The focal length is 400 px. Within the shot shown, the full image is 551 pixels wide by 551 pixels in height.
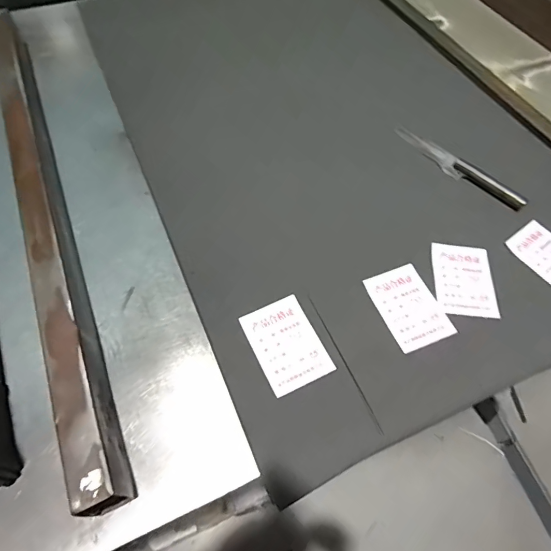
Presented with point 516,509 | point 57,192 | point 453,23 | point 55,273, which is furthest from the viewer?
point 516,509

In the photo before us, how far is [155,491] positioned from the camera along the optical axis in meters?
0.44

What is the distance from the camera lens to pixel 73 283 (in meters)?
0.50

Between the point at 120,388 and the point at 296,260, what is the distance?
0.27 metres

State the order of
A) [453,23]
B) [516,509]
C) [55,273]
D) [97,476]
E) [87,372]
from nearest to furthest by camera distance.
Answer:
[97,476]
[87,372]
[55,273]
[453,23]
[516,509]

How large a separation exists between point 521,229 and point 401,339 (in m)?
0.27

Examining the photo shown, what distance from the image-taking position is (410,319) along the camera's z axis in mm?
494

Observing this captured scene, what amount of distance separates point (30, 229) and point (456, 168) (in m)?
0.62

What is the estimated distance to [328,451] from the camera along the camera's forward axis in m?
0.41

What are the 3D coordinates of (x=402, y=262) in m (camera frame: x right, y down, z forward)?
(0.169, -0.018, 0.533)

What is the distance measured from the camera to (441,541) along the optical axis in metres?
1.21

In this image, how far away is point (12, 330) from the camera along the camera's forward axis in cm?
53.3

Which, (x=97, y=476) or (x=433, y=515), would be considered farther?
(x=433, y=515)

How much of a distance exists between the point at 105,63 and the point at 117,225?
505mm

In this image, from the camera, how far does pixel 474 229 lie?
561mm

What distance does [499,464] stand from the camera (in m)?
1.26

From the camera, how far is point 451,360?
0.47 meters

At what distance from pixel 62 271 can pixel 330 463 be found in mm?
384

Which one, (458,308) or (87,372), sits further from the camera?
(458,308)

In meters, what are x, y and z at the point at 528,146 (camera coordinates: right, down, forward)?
(0.419, -0.213, 0.658)

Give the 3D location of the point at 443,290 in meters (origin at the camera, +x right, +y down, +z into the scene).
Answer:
(0.218, 0.019, 0.518)

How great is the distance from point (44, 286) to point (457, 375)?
49.4 cm

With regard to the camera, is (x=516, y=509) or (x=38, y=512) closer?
(x=38, y=512)
